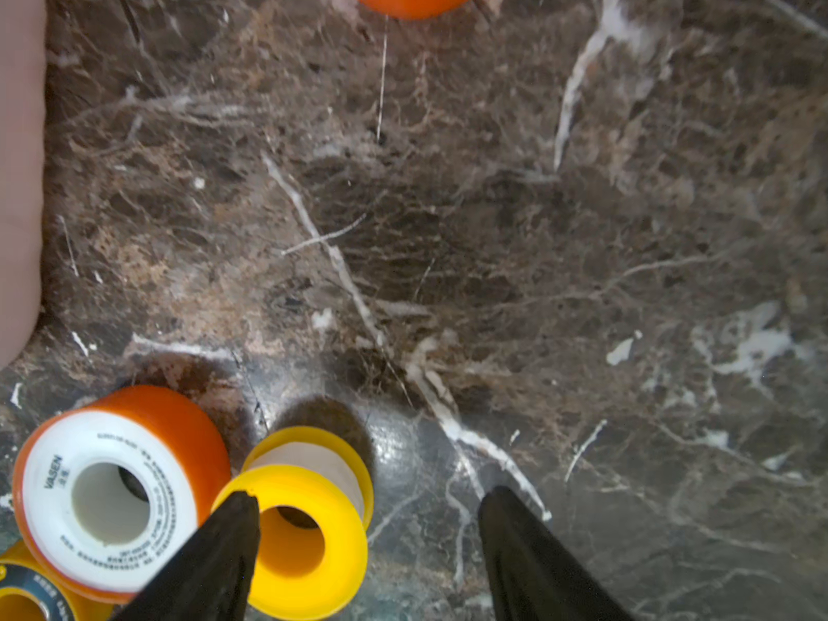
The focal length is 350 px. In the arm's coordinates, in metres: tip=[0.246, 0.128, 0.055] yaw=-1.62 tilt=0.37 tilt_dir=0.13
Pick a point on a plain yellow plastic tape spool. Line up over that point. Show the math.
Plain yellow plastic tape spool: at (348, 543)
Spot straight below the gripper: (378, 429)
Offset right in the picture ≈ -0.009 m
Offset up in the picture ≈ -0.027 m
Picture right, in the arm's axes = (cos(yaw), sin(yaw)) = (cos(-1.62), sin(-1.62)) = (-0.049, -0.999)
Picture up, in the arm's axes = (-sin(yaw), cos(yaw)) = (0.999, -0.049)
Move = offset right × picture right + offset up × picture up = -0.009 × (-0.049, -0.999) + (-0.027) × (0.999, -0.049) = (-0.027, 0.010) m
Target = tip + move = (0.246, 0.128) + (-0.027, 0.010) = (0.219, 0.138) m
Distance to move = √((-0.027)² + 0.010²) = 0.029 m
Lined up before moving (within 0.02 m)? 0.029 ≥ 0.02, so no
